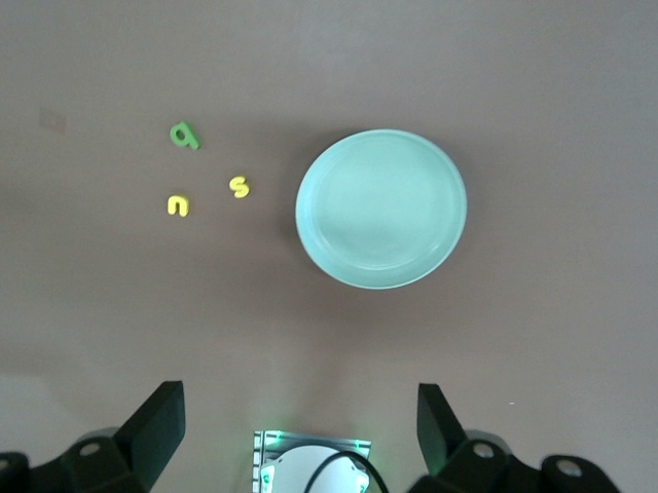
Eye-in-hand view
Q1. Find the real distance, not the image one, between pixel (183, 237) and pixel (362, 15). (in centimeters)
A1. It comes to 33.6 centimeters.

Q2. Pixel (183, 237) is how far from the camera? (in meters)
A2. Maybe 0.516 meters.

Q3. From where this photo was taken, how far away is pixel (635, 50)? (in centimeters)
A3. About 41.0 centimeters from the camera.

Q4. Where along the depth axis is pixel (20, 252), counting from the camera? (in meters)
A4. Somewhere near 0.532 meters.

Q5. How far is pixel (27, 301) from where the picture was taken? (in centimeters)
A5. About 56.4 centimeters.

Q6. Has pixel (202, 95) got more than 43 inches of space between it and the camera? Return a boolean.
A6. false

